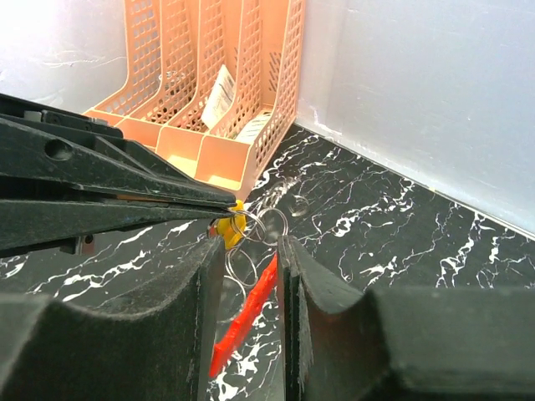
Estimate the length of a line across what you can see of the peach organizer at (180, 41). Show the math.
Actual span ~ 35.9 cm
Edge pixels: (127, 49), (296, 107)
Span in pixels = sqrt((296 - 127)**2 + (107 - 49)**2) = 179 px
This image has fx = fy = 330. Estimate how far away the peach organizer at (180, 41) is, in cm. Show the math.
Distance = focal length * actual span / span in pixels = 330 * 35.9 / 179 = 66.2 cm
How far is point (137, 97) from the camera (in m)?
0.689
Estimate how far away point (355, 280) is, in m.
0.445
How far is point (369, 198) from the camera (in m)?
0.561
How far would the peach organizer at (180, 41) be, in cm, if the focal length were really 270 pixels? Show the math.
Distance = focal length * actual span / span in pixels = 270 * 35.9 / 179 = 54.2 cm
